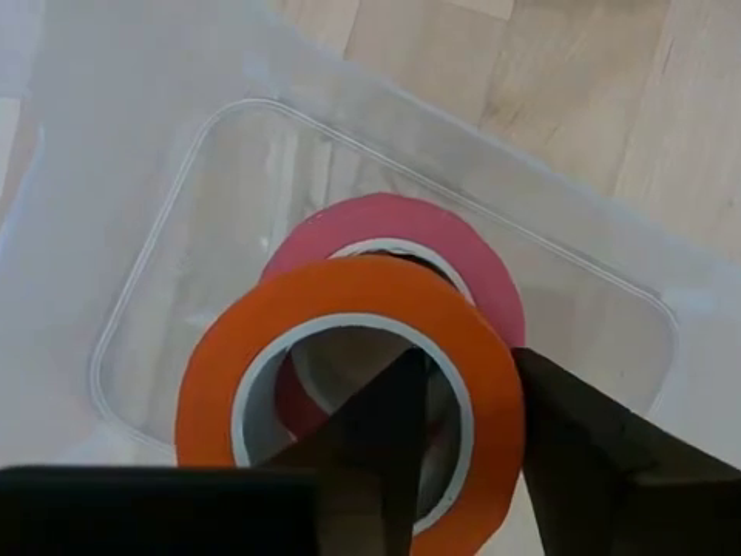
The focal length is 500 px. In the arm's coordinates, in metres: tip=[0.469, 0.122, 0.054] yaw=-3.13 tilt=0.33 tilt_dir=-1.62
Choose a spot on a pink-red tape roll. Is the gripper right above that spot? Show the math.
Pink-red tape roll: pixel (453, 246)
Going straight down, the gripper lands at: (465, 370)
Gap right in the picture ≈ -0.003 m
Gap up in the picture ≈ 0.027 m
Picture right, in the arm's axes = (cos(yaw), sin(yaw)) = (cos(-3.13), sin(-3.13)) = (-1.000, -0.012)
Picture up, in the arm's axes = (-sin(yaw), cos(yaw)) = (0.012, -1.000)
Move = gap right * picture right + gap up * picture up = -0.003 * (-1.000, -0.012) + 0.027 * (0.012, -1.000) = (0.003, -0.027) m
Target = tip + move = (0.469, 0.122) + (0.003, -0.027) = (0.472, 0.095) m
Length of the move = sqrt(0.003^2 + (-0.027)^2) = 0.027 m
Lined up (within 0.02 m)? 0.027 >= 0.02, so no
